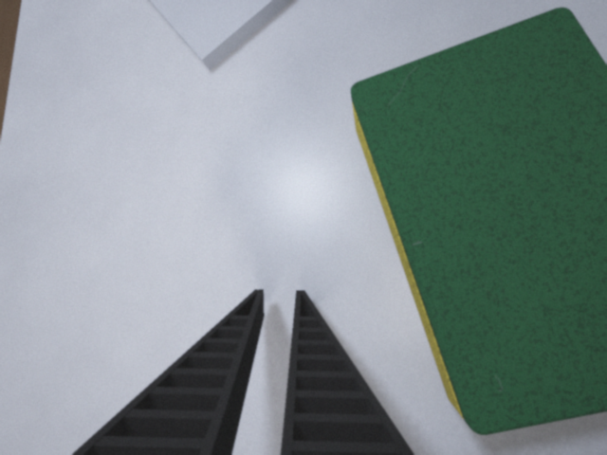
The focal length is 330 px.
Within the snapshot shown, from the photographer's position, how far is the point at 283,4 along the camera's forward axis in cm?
16.1

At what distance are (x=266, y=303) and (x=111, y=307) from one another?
0.235ft

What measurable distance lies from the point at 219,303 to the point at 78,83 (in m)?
0.151

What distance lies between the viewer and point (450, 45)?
0.451ft

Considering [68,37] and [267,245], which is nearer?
[267,245]

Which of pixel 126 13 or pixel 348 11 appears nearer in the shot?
pixel 348 11

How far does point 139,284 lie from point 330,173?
9.5cm

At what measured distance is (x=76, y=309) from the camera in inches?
5.80

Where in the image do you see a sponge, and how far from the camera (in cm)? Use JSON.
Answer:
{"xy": [501, 214], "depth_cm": 9.1}

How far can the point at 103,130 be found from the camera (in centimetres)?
17.0

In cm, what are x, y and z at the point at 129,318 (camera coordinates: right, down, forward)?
(-7.4, 3.9, 14.0)

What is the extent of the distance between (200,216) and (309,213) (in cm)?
4.9

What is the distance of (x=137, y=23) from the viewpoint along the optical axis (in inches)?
7.21

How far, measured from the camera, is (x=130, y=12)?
0.612 ft

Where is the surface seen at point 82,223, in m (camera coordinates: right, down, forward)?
(-0.106, -0.002, 0.158)

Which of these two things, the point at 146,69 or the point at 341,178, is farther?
the point at 146,69

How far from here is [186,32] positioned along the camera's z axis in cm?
16.3

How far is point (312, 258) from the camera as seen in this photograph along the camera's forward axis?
0.129 m
